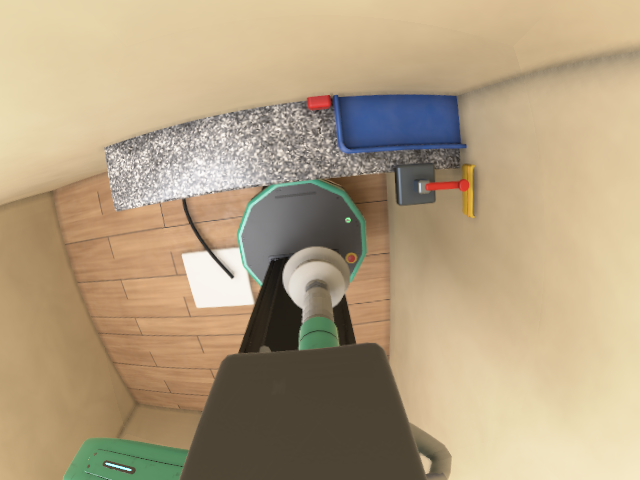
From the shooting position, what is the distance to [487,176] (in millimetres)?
499

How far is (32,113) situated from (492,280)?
79.9 cm

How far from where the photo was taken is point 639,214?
0.168 m

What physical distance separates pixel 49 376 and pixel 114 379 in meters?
0.670

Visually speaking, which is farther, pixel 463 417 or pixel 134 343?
pixel 134 343

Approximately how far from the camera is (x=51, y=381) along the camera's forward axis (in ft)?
3.412

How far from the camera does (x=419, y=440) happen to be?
66 millimetres

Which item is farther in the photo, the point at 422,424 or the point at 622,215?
the point at 422,424

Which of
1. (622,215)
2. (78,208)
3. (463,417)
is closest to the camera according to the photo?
(622,215)

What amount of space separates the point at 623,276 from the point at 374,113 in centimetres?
53.7

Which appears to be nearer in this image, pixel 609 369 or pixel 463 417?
pixel 609 369

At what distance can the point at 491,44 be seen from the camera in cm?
22.2

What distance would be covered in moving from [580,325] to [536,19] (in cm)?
37.7

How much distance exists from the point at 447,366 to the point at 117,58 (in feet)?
3.268

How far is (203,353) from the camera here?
1.647 meters

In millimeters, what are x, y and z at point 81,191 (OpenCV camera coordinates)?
(-1456, -296, 1306)

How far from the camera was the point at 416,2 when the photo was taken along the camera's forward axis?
0.156 m

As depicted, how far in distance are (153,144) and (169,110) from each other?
0.680 ft

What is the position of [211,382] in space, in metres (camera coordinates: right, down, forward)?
(-0.756, 0.993, 1.728)

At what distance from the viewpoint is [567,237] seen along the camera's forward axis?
0.298m

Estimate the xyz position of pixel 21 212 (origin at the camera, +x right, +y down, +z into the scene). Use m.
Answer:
(-1.756, -0.162, 1.019)

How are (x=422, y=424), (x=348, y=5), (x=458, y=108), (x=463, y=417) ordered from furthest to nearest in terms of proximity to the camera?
1. (x=422, y=424)
2. (x=463, y=417)
3. (x=458, y=108)
4. (x=348, y=5)

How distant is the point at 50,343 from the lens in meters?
1.125
